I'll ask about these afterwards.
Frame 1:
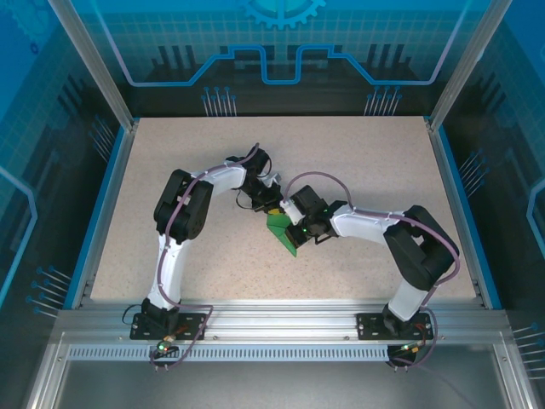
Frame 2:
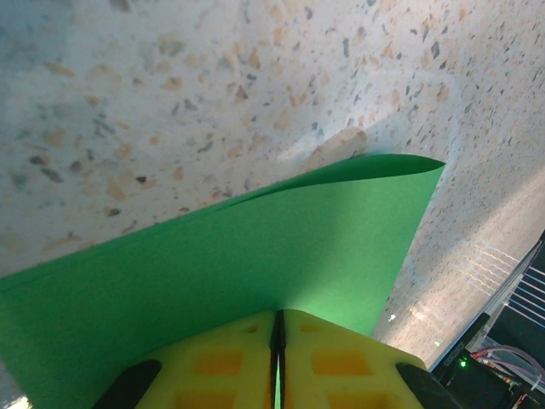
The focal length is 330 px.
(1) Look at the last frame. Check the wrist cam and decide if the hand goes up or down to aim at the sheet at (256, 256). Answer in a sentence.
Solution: Shift up.
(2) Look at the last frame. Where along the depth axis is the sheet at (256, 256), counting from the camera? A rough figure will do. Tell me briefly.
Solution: Estimated at 73 millimetres.
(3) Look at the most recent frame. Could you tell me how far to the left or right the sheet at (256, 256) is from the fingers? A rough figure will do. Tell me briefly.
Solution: Around 5 millimetres to the left.
